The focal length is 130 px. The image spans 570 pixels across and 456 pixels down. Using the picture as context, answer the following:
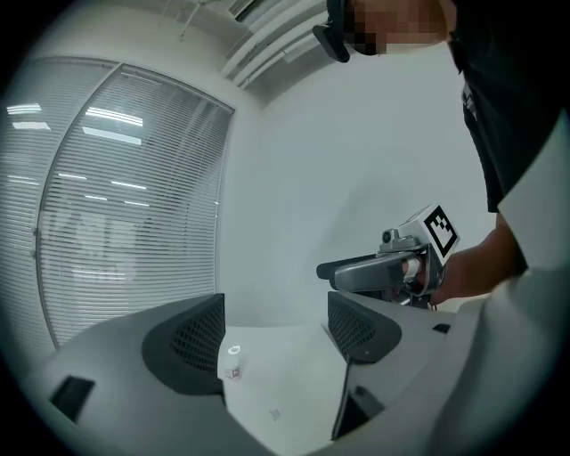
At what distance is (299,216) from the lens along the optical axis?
791mm

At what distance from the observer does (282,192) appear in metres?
0.890

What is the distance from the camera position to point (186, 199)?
716mm

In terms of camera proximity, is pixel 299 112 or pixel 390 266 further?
pixel 299 112

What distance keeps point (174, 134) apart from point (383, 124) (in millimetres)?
1275

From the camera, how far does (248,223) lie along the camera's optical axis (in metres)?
1.028

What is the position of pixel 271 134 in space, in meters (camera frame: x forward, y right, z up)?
(1.059, -0.123, 0.834)

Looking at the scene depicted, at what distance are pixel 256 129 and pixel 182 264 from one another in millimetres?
1344

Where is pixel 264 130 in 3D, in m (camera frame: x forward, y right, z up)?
(1.139, -0.204, 0.955)

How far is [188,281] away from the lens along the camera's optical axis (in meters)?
0.675

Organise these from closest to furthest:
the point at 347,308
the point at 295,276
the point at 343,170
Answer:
the point at 347,308 → the point at 343,170 → the point at 295,276

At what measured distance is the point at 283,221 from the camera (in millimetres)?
860

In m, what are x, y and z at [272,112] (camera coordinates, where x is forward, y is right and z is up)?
(1.113, -0.130, 1.171)

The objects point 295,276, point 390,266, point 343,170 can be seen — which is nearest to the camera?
point 390,266

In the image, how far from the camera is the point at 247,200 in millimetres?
1036

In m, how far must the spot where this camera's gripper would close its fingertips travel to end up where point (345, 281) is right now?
0.055

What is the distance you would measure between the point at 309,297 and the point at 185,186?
99.9 cm

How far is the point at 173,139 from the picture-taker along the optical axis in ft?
2.072

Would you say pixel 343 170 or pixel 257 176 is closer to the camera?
pixel 343 170

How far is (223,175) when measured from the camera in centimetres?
90.1

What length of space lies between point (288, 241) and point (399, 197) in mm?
633

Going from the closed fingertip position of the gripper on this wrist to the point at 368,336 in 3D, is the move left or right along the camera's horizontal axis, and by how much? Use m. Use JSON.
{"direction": "right", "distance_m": 0.031}

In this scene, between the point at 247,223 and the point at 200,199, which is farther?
the point at 247,223

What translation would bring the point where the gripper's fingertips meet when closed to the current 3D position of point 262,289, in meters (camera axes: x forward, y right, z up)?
(0.799, -0.171, -0.393)

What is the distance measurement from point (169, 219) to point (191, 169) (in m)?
0.353

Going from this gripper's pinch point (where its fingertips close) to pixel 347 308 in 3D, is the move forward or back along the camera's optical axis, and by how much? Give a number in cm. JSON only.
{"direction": "back", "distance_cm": 4.4}

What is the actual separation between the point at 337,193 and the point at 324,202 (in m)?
0.082
